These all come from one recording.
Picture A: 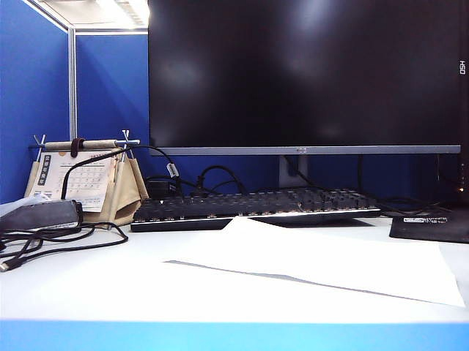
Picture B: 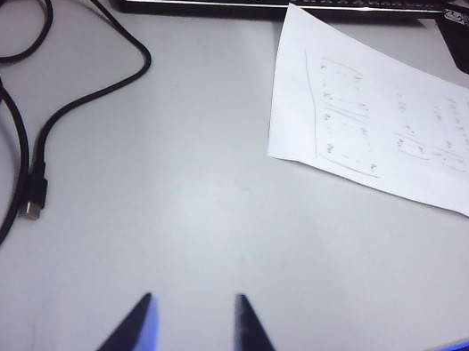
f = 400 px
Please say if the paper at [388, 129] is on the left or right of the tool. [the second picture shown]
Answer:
right
